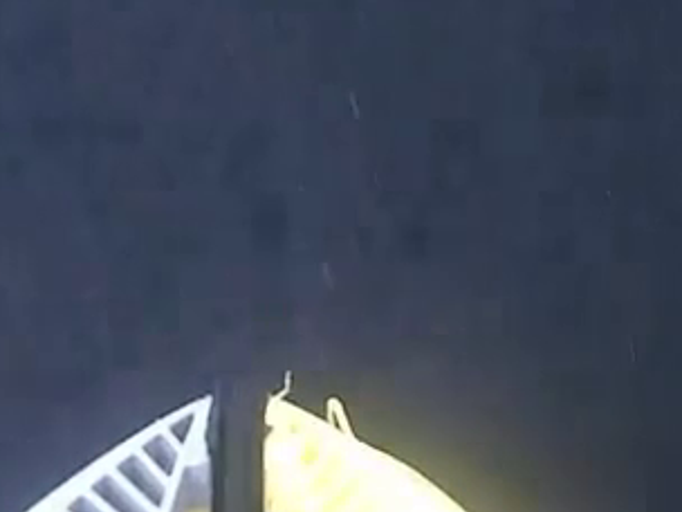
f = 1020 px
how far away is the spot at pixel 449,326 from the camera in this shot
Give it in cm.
About 17.2 centimeters from the camera.
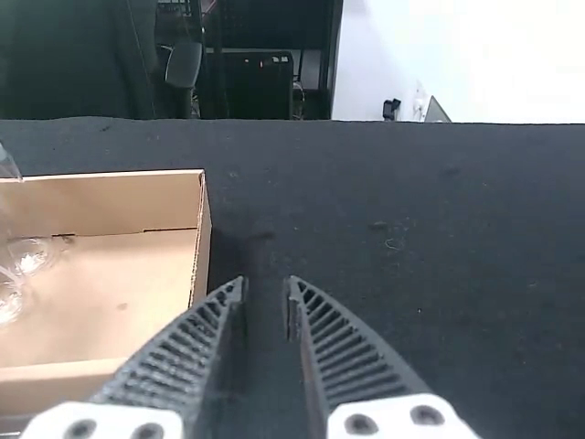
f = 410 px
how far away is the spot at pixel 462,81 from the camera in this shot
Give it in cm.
About 99.3 centimeters from the camera.
